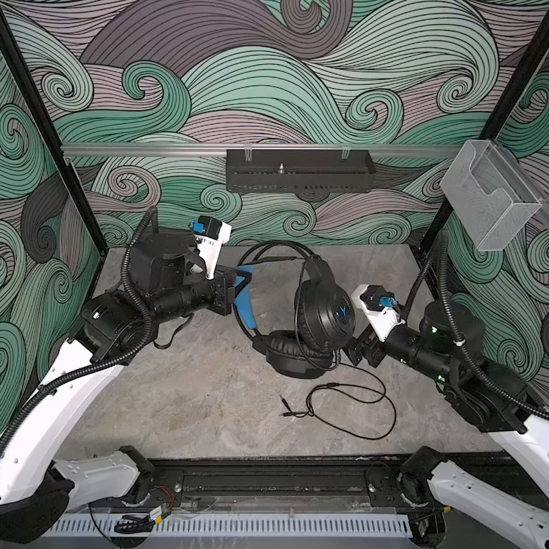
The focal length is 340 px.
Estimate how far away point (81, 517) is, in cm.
71.3
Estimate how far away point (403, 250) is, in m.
1.262
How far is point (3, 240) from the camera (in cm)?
78.3
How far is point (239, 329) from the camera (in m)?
1.025
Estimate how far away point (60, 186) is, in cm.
103.0
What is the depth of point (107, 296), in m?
0.429
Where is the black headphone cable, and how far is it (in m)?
(308, 414), 0.854 m
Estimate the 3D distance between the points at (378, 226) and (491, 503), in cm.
88.8
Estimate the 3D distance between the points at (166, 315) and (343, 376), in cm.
63.1
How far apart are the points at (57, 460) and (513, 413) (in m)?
0.623
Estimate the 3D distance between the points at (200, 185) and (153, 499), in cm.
86.7
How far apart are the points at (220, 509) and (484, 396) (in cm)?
58.9
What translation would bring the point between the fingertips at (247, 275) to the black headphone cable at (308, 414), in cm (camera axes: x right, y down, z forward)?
15.3, 34.9, 24.8
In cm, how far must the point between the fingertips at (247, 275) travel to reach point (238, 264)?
3.6
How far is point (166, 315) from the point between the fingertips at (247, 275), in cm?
18.4
